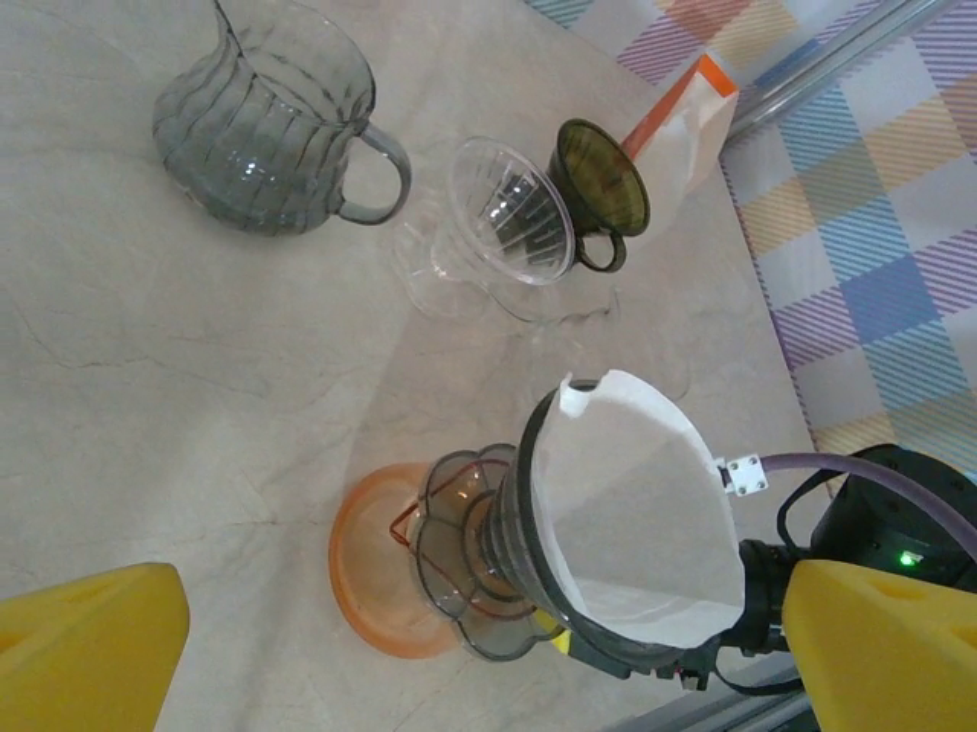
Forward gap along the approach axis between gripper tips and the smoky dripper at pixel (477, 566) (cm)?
around 12.3 cm

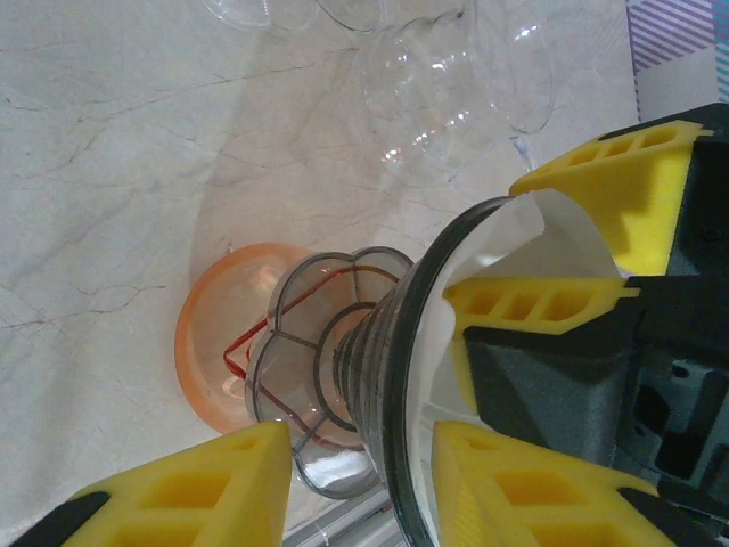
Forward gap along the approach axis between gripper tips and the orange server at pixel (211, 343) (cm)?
around 12.1 cm

